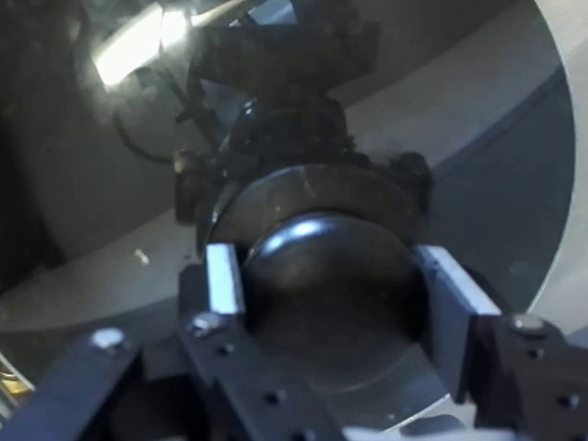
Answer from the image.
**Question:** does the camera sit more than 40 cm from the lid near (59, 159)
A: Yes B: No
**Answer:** B: No

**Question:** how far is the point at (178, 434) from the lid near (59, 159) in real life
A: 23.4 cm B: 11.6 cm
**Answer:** B: 11.6 cm

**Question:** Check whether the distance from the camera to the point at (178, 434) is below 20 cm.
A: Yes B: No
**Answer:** A: Yes

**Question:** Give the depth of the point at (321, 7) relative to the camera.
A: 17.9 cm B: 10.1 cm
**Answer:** A: 17.9 cm

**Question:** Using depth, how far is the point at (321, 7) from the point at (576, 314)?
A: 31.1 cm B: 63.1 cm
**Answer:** A: 31.1 cm

